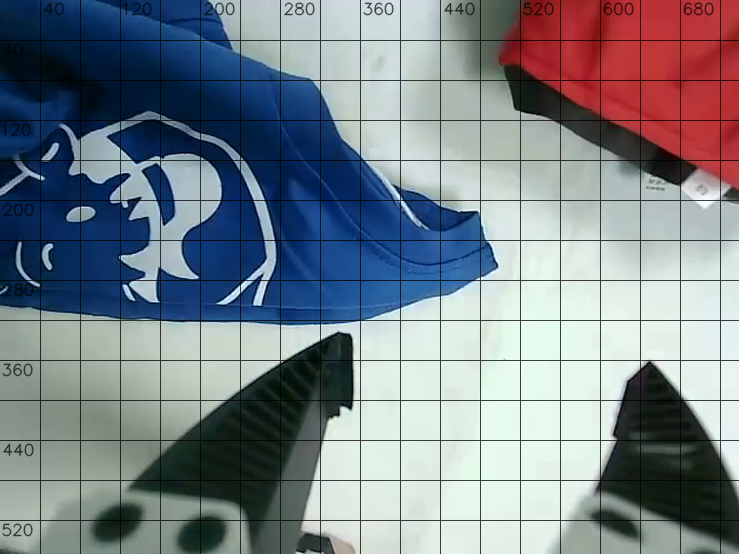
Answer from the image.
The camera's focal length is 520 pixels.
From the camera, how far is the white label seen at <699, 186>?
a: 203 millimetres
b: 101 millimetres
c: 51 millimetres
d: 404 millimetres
a

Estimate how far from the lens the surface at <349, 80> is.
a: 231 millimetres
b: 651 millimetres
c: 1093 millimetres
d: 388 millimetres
a

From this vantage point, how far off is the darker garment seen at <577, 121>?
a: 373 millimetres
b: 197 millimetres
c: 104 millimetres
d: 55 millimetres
b

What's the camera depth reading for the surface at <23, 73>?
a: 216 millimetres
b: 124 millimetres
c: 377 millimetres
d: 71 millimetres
a

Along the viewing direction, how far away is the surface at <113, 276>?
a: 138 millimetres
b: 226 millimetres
b

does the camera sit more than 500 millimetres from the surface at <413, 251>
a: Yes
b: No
b

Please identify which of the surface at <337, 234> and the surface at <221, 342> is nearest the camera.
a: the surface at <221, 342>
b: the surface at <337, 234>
b

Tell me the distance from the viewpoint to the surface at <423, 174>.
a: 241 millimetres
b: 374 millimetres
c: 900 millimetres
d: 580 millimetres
a

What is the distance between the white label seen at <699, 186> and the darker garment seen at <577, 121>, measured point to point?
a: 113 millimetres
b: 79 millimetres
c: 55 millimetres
c

